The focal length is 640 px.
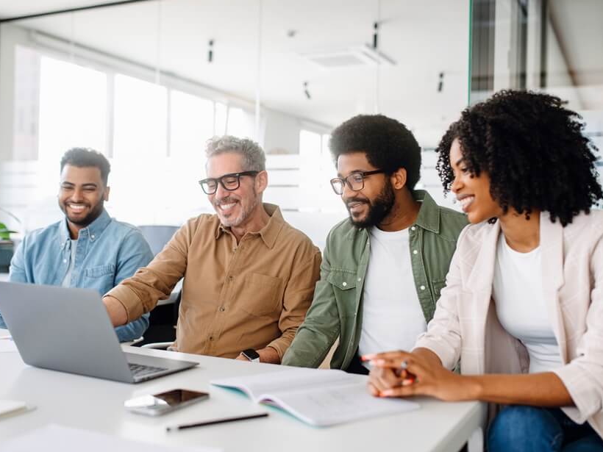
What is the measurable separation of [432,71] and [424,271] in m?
2.67

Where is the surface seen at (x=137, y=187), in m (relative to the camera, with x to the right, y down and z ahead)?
(-1.37, -0.32, 5.35)

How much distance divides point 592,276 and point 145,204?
4345mm

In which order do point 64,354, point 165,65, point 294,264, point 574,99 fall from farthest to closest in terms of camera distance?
point 165,65 > point 574,99 > point 294,264 > point 64,354

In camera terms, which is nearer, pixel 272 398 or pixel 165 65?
pixel 272 398

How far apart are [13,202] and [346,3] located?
3.52m

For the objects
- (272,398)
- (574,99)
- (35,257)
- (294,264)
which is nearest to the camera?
(272,398)

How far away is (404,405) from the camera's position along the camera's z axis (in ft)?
3.71

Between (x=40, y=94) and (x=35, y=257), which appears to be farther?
(x=40, y=94)

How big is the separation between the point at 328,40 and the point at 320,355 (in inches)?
131

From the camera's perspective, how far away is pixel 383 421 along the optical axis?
1.06 m

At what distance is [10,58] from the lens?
5.91 m

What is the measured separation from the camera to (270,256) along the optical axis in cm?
221

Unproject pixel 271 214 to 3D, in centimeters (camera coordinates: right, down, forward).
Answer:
(-11, -4, 240)

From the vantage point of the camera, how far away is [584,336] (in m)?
1.31

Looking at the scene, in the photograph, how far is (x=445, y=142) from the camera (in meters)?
1.73

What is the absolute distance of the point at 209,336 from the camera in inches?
85.2

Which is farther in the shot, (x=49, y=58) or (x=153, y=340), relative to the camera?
(x=49, y=58)

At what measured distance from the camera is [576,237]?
1426 mm

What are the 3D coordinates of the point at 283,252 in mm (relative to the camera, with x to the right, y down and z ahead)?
(-63, 92, 2222)

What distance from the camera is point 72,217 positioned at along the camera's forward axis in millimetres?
2618

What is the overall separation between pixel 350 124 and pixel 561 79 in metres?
1.74

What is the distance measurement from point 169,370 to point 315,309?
726mm
